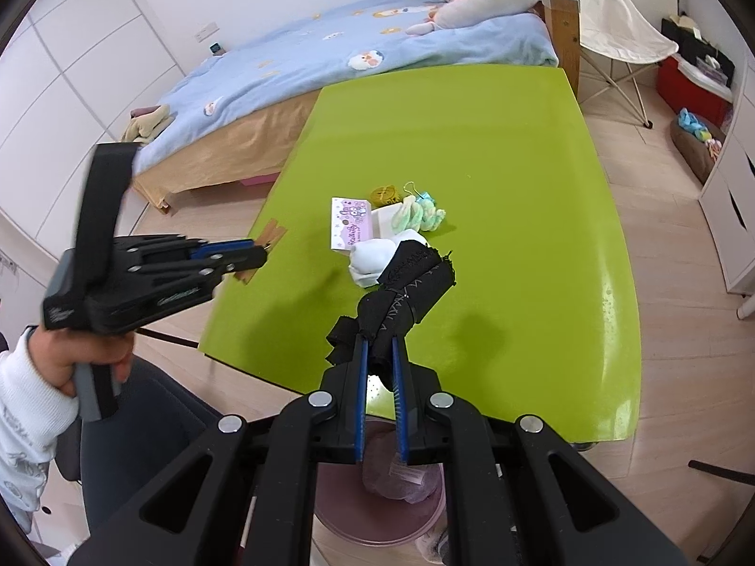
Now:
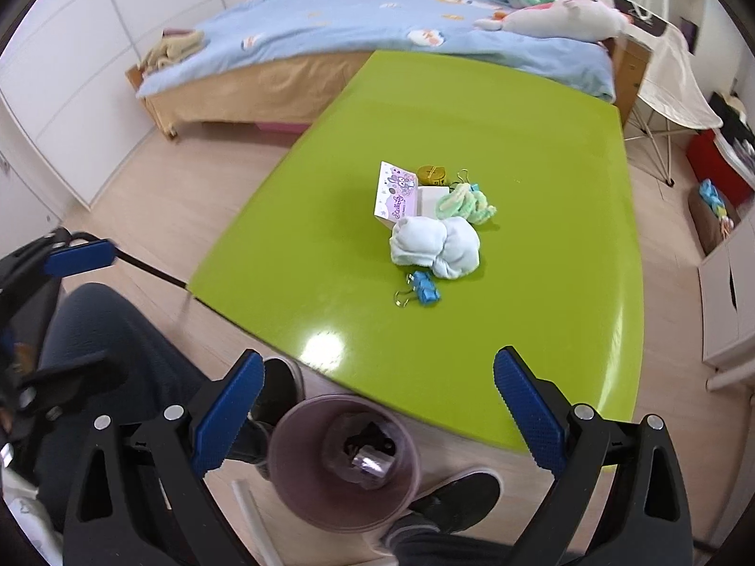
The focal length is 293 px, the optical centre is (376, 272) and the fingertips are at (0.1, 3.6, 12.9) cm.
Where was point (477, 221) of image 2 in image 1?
[431, 228]
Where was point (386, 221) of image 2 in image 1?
[343, 251]
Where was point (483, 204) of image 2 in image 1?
[431, 210]
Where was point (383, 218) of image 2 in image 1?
[340, 249]
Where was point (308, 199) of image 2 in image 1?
[282, 247]
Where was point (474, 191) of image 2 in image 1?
[421, 200]
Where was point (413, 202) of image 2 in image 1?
[367, 227]
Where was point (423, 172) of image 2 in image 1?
[375, 195]
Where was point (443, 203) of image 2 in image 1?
[394, 220]
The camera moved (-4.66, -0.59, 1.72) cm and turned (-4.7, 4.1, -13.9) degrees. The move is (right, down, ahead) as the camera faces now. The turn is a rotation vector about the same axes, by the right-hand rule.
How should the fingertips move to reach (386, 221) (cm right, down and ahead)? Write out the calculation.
Same point in image 1: (343, 251)
Lens distortion: small
With the camera's turn undone = (343, 251) rotated by (4.7, -4.1, 13.9) degrees = (330, 216)
Parallax in x = 330 − 386 = -56 px
Pixels from centre = 330 − 376 = -46 px
Depth = (focal length × move right − pixels from centre × move ahead) / parallax = (293 × (-4.66) − (-46) × 1.72) / (-56) = (-1365.38 − (-79.12)) / (-56) = -1286.26 / (-56) = 23.0 cm
Right of the camera = (x − centre x) × depth / focal length = (386 − 376) × 23.0 / 293 = 0.8 cm
Down from the camera = (y − centre y) × depth / focal length = (221 − 272) × 23.0 / 293 = -4.0 cm
Offset = (right, down, depth) − fingertips = (0.8, -4.0, 23.0) − (0.1, 3.6, 12.9) = (0.7, -7.6, 10.1) cm
Would closing now pinch that exact spot? no
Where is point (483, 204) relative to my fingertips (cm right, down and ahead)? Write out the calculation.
Same point in image 1: (431, 210)
Lens distortion: too large to triangulate
Estimated depth ≈ 23.7 cm
Right of the camera ≈ 9.3 cm
Down from the camera ≈ -5.9 cm
Offset = (right, down, depth) − fingertips = (9.3, -5.9, 23.7) − (0.1, 3.6, 12.9) = (9.2, -9.5, 10.8) cm
Would closing now pinch that exact spot? no
